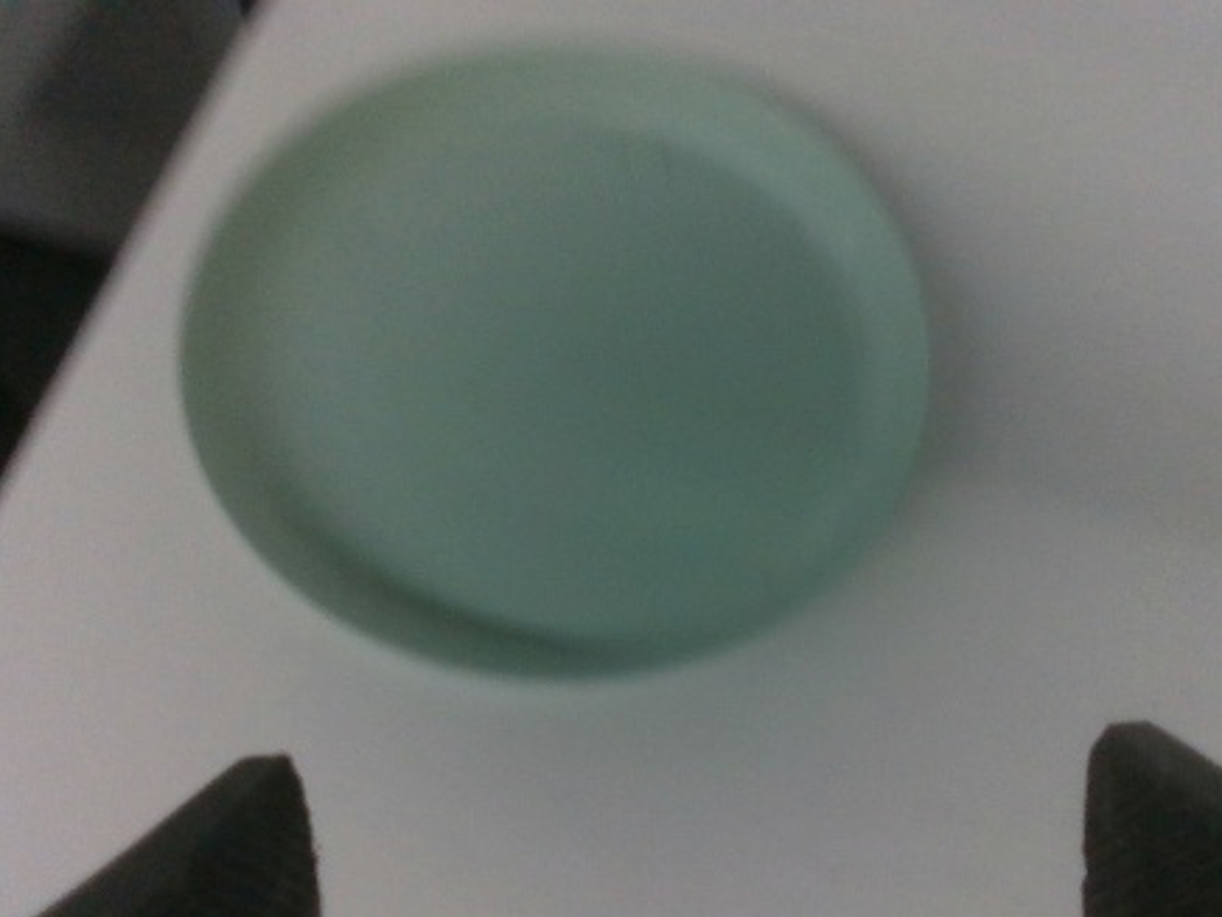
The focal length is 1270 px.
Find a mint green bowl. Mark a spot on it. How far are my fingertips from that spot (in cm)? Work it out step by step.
Where the fingertips would meet: pixel (710, 835), depth: about 11.9 cm
Mint green bowl: pixel (553, 321), depth: about 34.3 cm
Ahead = object depth - fingertip depth = 34.3 - 11.9 = 22.4 cm
Right of the fingertips: about -3.5 cm
Down from the fingertips: about -8.1 cm
Distance = sqrt(ahead^2 + right^2 + down^2) = sqrt(22.4^2 + (-3.5)^2 + (-8.1)^2) = 24.1 cm
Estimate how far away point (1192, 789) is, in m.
0.100
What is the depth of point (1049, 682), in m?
0.317
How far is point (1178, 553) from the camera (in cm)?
33.6
